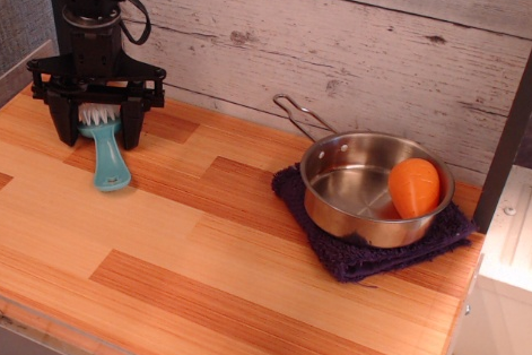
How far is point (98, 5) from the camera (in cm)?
45.8
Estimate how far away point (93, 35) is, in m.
0.475
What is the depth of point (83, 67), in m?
0.494
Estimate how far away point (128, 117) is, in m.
0.518
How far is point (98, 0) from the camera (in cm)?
45.5
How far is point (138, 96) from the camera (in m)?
0.511
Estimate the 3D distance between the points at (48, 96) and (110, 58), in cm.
5.9
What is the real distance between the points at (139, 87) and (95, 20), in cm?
6.4
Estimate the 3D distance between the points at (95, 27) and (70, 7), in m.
0.022
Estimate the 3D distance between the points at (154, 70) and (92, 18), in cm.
6.4
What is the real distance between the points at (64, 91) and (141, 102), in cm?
5.9
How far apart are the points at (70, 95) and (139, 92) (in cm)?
5.3
